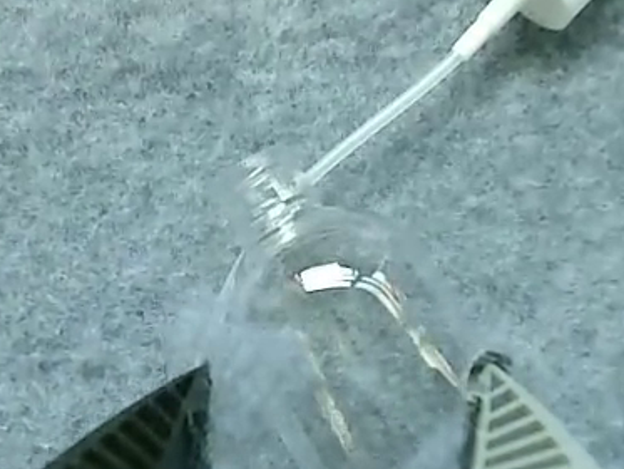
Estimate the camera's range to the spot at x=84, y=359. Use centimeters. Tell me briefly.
Roughly 16.8 cm.
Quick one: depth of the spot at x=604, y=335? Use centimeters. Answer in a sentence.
That's 16.0 cm.
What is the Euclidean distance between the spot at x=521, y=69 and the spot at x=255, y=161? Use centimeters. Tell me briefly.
Roughly 5.8 cm.
